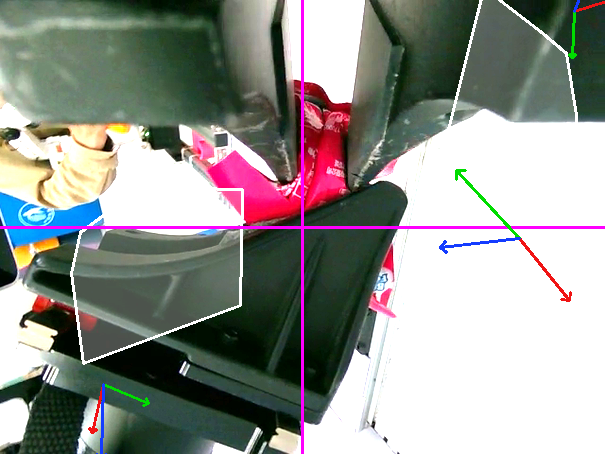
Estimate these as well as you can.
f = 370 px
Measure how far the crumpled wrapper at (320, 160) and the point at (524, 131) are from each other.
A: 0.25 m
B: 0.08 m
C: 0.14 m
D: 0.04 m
A
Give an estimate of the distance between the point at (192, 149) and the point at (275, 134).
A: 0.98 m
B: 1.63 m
A
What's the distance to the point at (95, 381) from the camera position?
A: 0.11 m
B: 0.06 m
A
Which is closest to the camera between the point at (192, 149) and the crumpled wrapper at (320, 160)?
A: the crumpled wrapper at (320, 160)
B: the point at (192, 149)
A
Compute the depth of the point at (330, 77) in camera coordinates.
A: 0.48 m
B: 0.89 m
A
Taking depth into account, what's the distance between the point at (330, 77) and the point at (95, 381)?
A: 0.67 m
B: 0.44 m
B
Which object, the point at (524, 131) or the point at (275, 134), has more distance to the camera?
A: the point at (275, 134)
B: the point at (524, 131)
B
